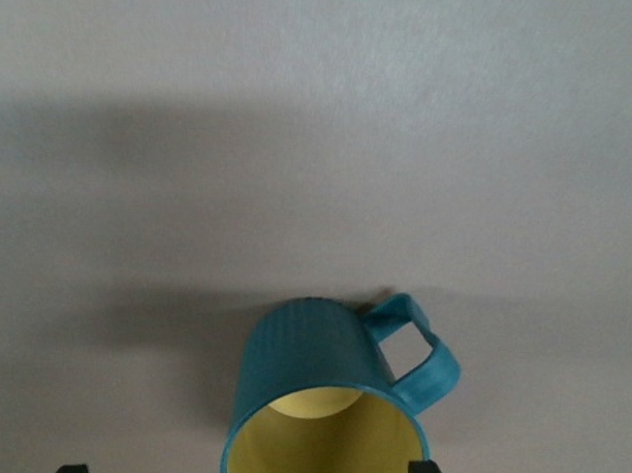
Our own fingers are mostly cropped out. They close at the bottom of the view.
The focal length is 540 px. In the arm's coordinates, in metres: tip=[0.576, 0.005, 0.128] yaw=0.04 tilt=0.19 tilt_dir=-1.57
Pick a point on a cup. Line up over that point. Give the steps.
Cup: at (319, 423)
Going straight down, the gripper lands at: (259, 378)
Offset right in the picture ≈ 0.028 m
Offset up in the picture ≈ -0.068 m
Picture right, in the arm's axes = (cos(yaw), sin(yaw)) = (cos(0.04), sin(0.04)) = (0.999, 0.040)
Picture up, in the arm's axes = (-sin(yaw), cos(yaw)) = (-0.040, 0.999)
Move = offset right × picture right + offset up × picture up = 0.028 × (0.999, 0.040) + (-0.068) × (-0.040, 0.999) = (0.031, -0.067) m
New position = tip + move = (0.576, 0.005) + (0.031, -0.067) = (0.607, -0.062) m
Distance to move = √(0.031² + (-0.067)²) = 0.074 m
Lined up to begin with (within 0.02 m)? 0.074 ≥ 0.02, so no
